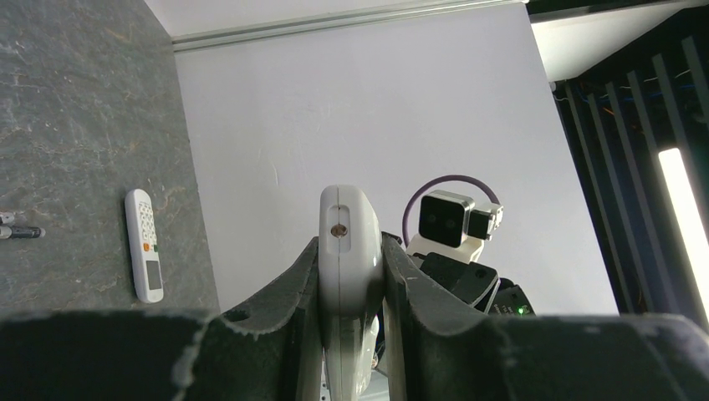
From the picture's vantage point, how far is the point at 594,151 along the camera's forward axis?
2236 mm

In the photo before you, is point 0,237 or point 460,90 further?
point 460,90

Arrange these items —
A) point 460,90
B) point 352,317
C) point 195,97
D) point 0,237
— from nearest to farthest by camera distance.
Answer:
point 352,317 < point 0,237 < point 195,97 < point 460,90

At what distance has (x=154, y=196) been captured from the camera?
1.812 feet

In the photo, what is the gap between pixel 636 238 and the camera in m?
2.046

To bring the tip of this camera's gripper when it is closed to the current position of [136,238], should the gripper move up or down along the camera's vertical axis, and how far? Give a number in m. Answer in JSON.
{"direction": "down", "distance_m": 0.027}

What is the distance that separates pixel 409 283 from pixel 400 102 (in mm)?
873

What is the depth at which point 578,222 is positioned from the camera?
3.016ft

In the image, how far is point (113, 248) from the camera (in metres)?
0.411

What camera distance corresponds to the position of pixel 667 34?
1758mm

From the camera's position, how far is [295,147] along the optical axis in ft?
2.881

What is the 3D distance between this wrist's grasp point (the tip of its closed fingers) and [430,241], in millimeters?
189

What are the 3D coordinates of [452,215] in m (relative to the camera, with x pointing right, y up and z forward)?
(0.079, -0.013, 0.308)

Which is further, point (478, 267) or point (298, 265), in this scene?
point (478, 267)

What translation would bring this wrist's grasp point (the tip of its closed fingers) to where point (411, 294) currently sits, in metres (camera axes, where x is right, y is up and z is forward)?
(0.015, -0.004, -0.060)

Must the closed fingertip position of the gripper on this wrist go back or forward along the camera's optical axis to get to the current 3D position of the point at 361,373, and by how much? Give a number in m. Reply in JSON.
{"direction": "back", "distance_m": 0.028}

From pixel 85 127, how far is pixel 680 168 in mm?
2298

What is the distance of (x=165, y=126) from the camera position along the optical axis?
658 mm

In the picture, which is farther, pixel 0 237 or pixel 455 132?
pixel 455 132

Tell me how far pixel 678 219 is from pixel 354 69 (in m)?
1.845

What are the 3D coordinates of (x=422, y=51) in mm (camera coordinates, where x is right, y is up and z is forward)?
(165, 394, 946)

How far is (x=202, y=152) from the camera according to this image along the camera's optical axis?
846 mm

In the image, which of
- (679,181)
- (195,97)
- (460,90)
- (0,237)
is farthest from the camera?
(679,181)

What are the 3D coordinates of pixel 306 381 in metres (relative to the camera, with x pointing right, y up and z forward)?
(-0.012, -0.042, 0.082)

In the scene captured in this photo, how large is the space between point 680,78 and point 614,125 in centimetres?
42.3

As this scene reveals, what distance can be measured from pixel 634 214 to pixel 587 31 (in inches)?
43.04

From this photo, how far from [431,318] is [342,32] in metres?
0.976
